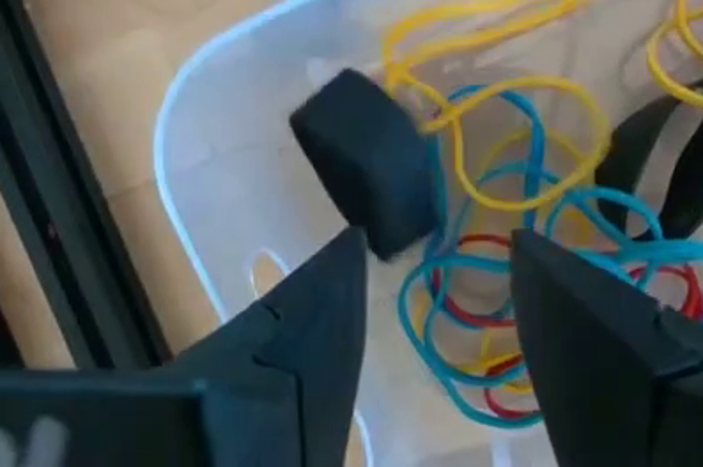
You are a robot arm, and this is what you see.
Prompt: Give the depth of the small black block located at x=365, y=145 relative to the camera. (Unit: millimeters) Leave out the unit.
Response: 153

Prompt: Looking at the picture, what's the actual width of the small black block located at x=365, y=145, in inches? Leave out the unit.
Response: 1.2

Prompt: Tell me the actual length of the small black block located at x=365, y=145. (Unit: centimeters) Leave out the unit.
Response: 5.1

